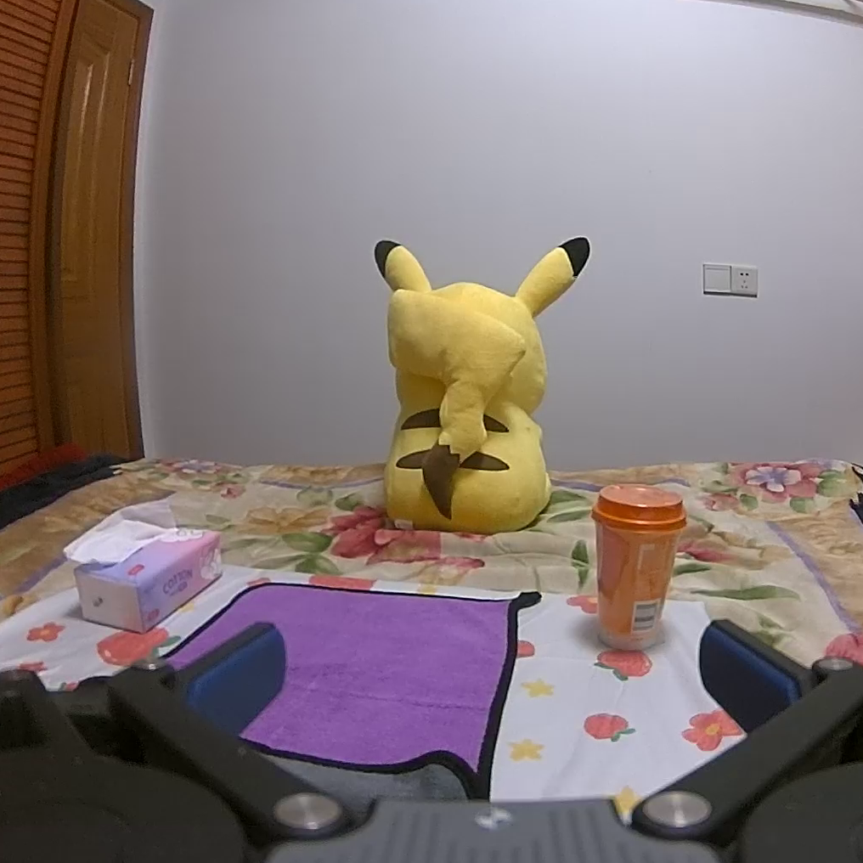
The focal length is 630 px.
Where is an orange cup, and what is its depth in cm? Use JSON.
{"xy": [641, 521], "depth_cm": 49.8}
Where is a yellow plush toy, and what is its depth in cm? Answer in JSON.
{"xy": [466, 352], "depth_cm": 81.2}
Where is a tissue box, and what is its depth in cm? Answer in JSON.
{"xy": [141, 590], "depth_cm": 51.4}
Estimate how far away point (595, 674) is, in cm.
49.7
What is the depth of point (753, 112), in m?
1.571
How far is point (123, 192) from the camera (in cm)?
172.4
